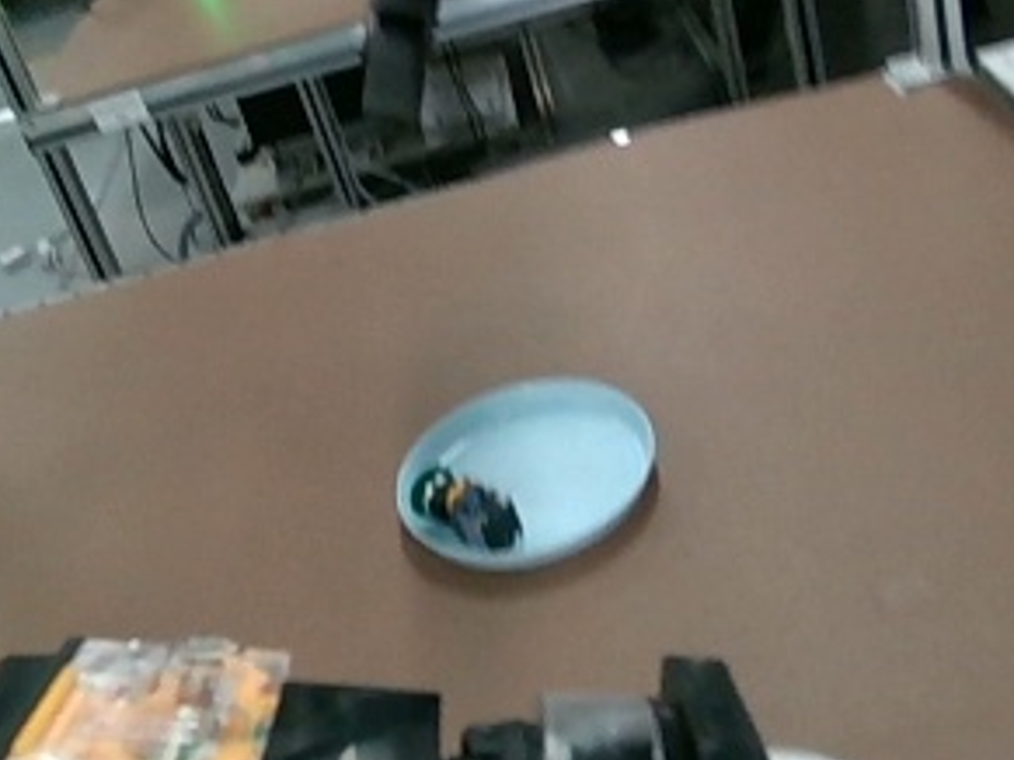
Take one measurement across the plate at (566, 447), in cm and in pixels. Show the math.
Physical size ~ 18.4 cm
Opposite edges: (402, 517), (653, 433)
Size in the image = sqrt((653 - 402)**2 + (517 - 433)**2) = 265 px
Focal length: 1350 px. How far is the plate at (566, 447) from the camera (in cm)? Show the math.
Distance = focal length * physical size / size in the image = 1350 * 18.4 / 265 = 93.7 cm
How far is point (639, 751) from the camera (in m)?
0.133
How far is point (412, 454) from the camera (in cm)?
97.7
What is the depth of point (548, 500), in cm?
91.8
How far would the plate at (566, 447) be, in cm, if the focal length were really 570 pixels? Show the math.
Distance = focal length * physical size / size in the image = 570 * 18.4 / 265 = 39.6 cm
